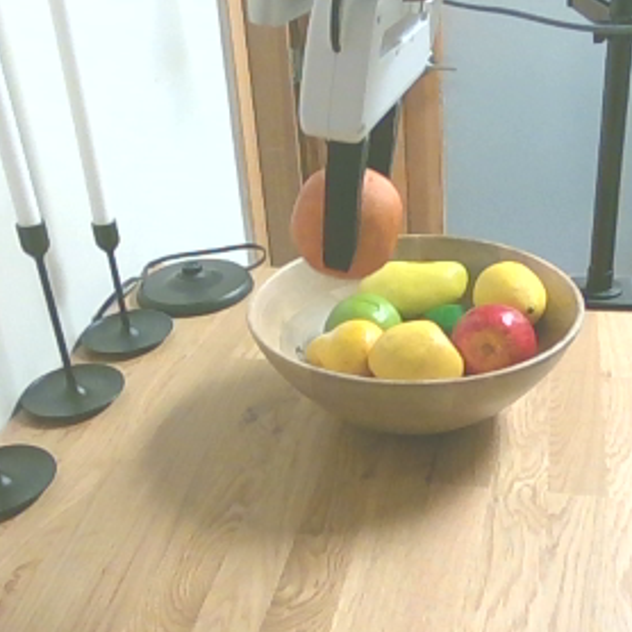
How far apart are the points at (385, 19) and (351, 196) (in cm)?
11.0
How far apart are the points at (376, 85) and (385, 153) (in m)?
0.125
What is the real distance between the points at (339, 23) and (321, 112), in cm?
4.6
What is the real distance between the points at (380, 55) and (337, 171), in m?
0.078
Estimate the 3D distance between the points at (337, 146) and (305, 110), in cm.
5.8
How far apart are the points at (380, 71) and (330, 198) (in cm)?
9.0
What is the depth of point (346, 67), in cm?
45.7
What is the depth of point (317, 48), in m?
0.458
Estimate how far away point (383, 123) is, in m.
0.599
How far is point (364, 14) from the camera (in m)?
0.449
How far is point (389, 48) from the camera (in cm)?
49.9
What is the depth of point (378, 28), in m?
0.459
